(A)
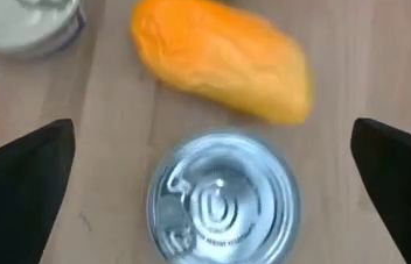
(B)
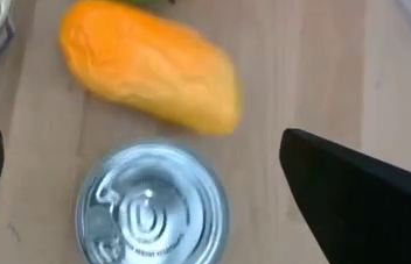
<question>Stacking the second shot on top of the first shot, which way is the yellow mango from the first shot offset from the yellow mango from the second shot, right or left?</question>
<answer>Right.</answer>
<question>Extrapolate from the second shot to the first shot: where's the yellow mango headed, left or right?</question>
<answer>Right.</answer>
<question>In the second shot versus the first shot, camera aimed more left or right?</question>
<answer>Right.</answer>
